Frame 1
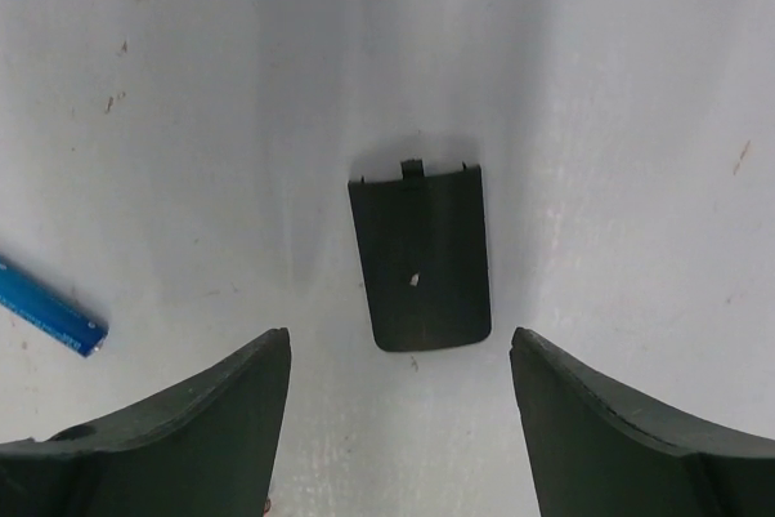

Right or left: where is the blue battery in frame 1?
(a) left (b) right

a

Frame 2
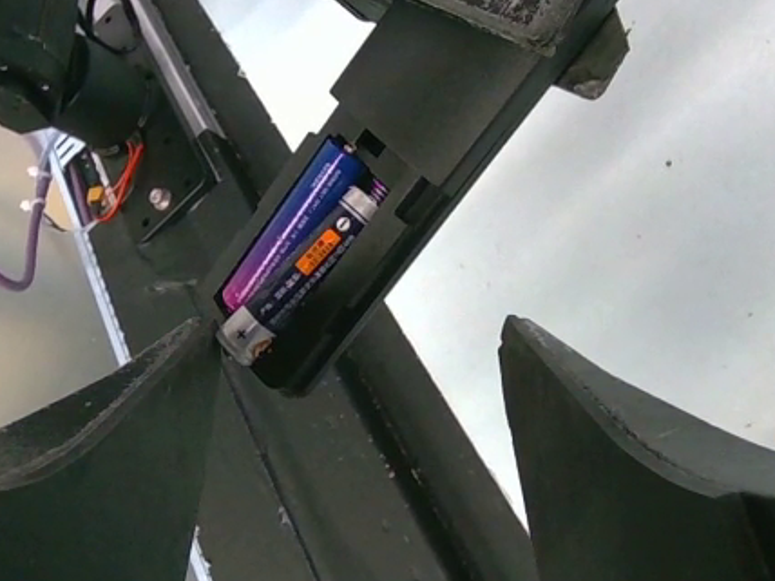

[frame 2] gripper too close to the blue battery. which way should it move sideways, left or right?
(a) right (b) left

a

